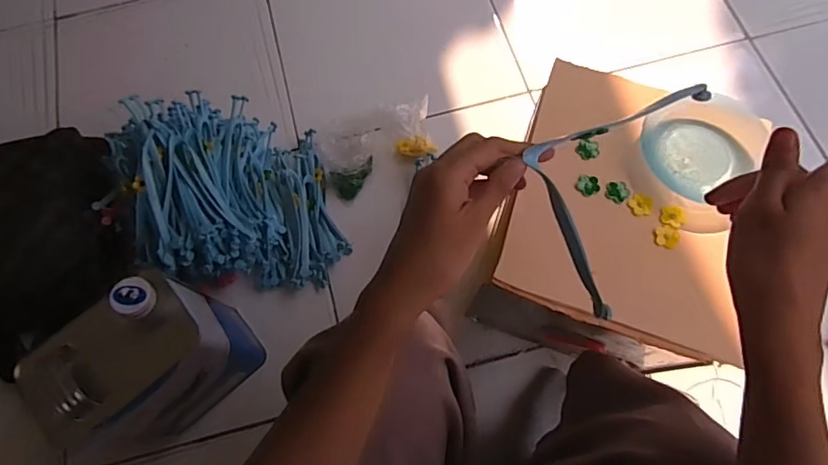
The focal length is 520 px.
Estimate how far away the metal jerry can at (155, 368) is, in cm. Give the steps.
Edge pixels: (49, 440), (223, 302)
Physical size ≈ 26.1 cm
Size in pixels = √((223 − 49)² + (440 − 302)²) = 222 px
Depth = focal length × physical size ÷ size in pixels = 520 × 26.1 ÷ 222 = 61.1 cm
